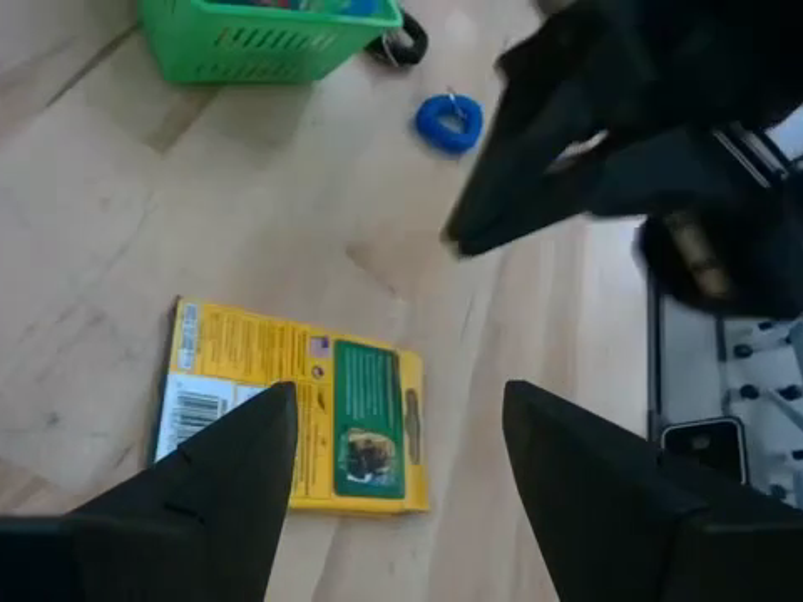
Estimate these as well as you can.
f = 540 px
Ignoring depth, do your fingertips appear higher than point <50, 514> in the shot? yes
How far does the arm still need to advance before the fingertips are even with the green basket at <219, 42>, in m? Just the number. 0.141
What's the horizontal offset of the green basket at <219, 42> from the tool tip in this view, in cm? left by 6.5
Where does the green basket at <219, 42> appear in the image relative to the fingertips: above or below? above
